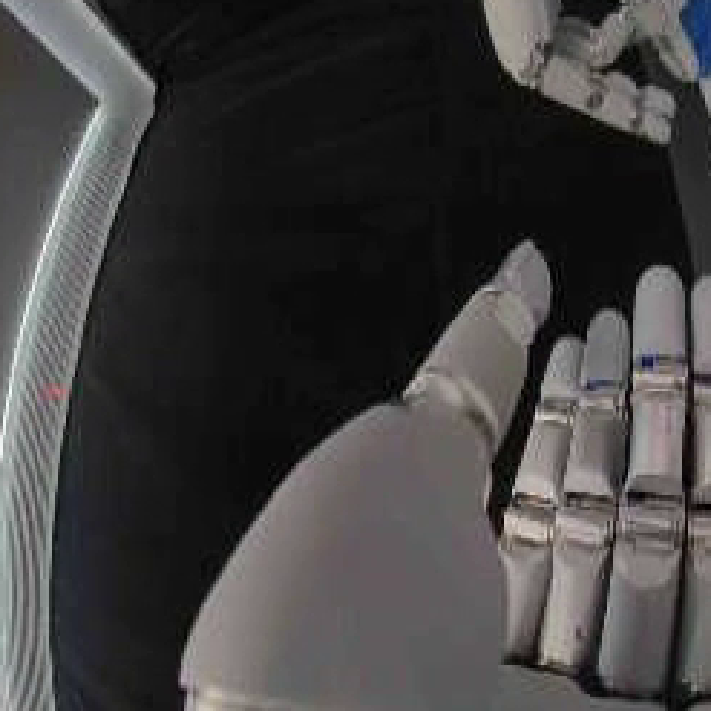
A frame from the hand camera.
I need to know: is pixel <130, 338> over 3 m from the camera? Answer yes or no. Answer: No
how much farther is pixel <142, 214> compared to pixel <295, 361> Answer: Roughly 0.53 m
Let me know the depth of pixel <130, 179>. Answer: Roughly 1.58 m
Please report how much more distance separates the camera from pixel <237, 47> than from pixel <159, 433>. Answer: Roughly 0.34 m
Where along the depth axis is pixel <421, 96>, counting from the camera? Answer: Roughly 0.91 m
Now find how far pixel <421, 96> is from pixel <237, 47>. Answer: Roughly 0.93 m
